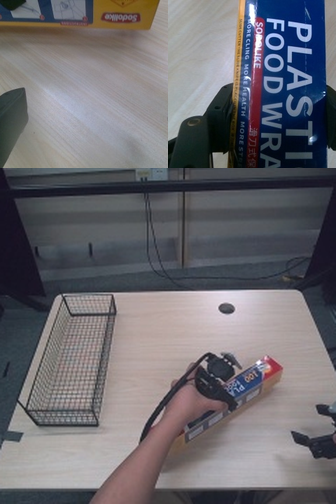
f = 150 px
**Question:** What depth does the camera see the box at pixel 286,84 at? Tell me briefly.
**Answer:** It's roughly 78 mm from the lens.

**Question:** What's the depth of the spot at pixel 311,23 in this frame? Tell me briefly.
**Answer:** Its depth is about 84 mm.

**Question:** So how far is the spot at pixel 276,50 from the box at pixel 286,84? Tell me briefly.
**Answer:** I'd say 19 mm.

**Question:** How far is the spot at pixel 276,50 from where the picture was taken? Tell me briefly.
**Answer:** Looks like 80 mm.

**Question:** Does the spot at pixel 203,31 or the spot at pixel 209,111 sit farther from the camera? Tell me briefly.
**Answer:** It's the spot at pixel 203,31.

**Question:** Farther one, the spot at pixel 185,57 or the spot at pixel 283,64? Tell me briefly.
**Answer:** It would be the spot at pixel 185,57.

